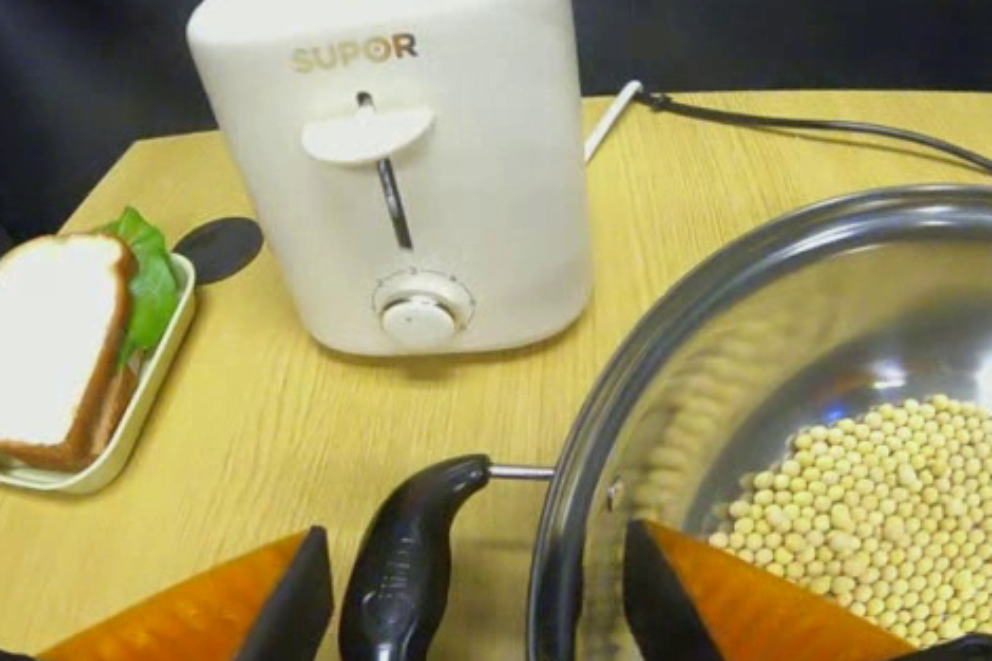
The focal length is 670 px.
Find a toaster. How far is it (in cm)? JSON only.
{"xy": [395, 119], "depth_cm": 18.5}
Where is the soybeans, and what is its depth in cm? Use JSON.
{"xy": [950, 541], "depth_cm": 15.0}
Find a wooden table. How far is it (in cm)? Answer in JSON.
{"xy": [243, 436], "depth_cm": 24.4}
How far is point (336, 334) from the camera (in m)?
0.26
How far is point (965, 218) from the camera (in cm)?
17.2
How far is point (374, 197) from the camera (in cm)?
20.9
